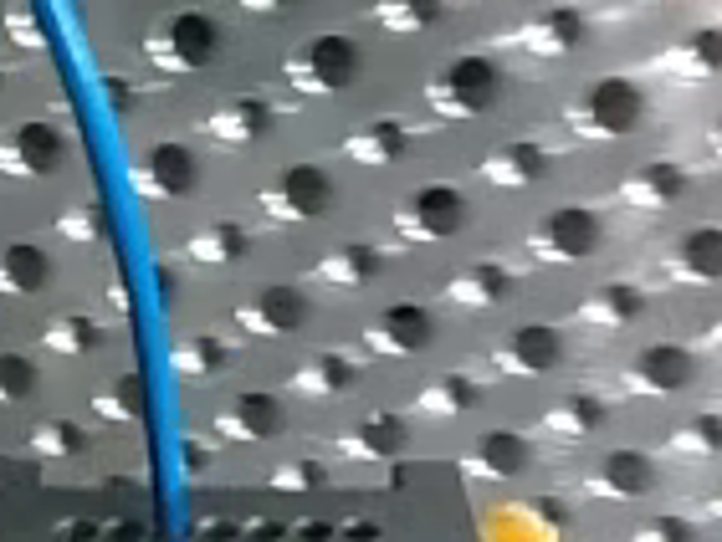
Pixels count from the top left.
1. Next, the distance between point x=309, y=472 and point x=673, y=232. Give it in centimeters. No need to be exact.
7 centimetres.
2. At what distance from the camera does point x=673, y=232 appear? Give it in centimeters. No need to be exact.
23 centimetres.
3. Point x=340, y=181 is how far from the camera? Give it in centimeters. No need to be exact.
23 centimetres.
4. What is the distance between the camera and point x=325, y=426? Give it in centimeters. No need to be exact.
25 centimetres.
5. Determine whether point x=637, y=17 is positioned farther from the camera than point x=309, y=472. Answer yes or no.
No.
